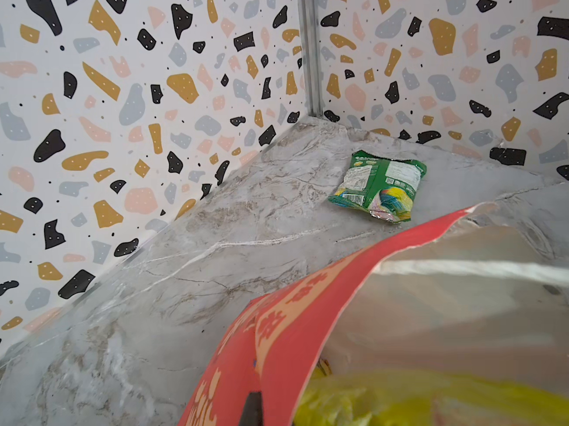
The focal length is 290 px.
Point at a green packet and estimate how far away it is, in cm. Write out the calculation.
Location: (378, 185)
Edges: (346, 172), (414, 194)
Size in the image = √((414 - 346)² + (194 - 172)²) = 71 px
Actual size ≈ 12.2 cm
Distance = focal length × actual size / size in the image = 290 × 12.2 / 71 = 49.8 cm
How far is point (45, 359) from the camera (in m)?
0.422
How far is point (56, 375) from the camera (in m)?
0.403
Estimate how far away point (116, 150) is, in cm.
48.2
